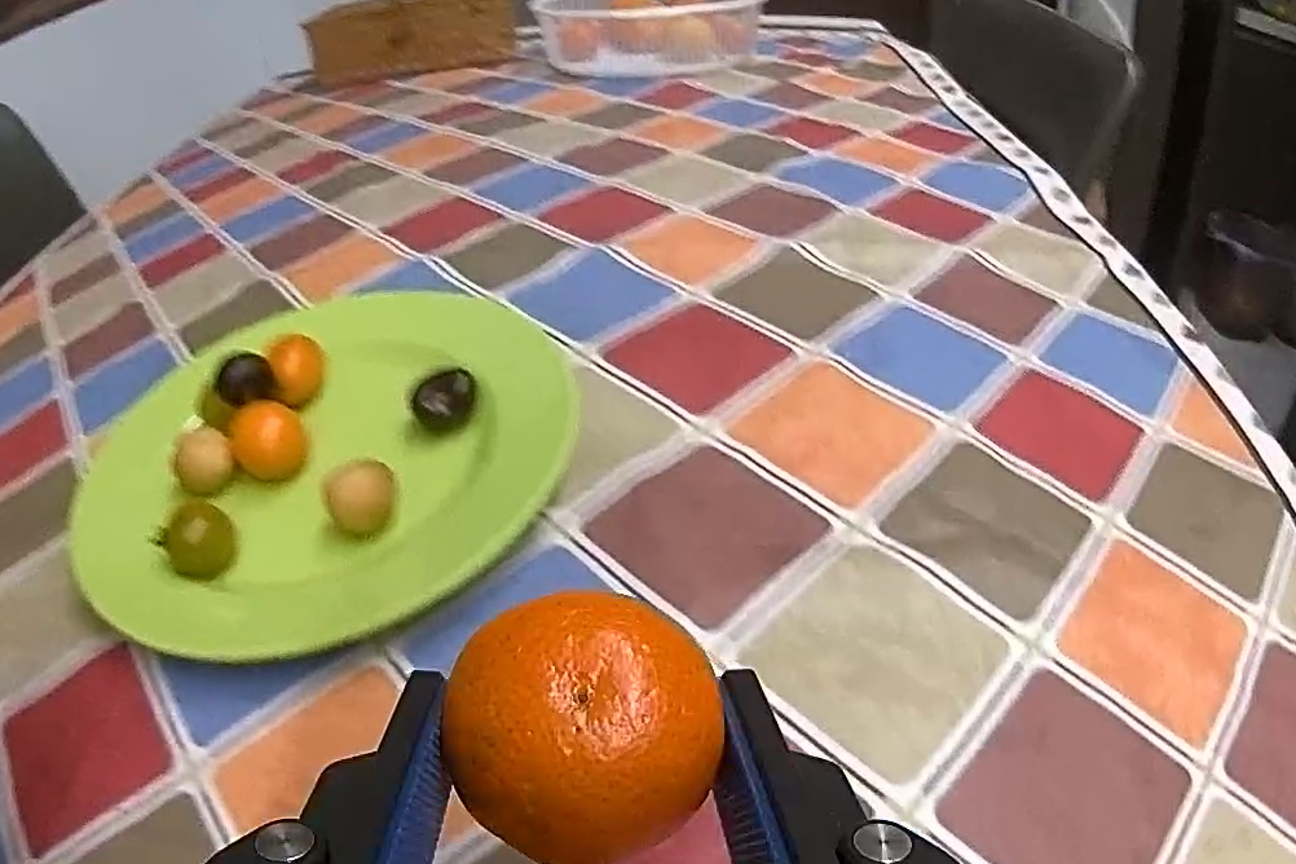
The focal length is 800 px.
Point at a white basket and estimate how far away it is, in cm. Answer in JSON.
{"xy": [701, 25], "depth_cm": 71.2}
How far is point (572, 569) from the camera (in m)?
0.272
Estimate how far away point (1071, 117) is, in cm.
49.5
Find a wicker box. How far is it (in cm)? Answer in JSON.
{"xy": [450, 25], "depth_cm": 84.3}
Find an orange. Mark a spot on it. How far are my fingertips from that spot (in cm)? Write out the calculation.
Where the fingertips would meet: pixel (587, 696), depth ≈ 12.9 cm
Orange: pixel (580, 714), depth ≈ 10.0 cm
Forward = object depth - fingertip depth = 10.0 - 12.9 = -2.9 cm
Right of the fingertips ≈ -0.1 cm
Down from the fingertips ≈ -0.6 cm
Total distance = √(forward² + right² + down²) = √((-2.9)² + (-0.1)² + (-0.6)²) = 3.0 cm
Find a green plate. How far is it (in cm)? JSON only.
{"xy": [299, 586], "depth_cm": 26.3}
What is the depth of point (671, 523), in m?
0.284
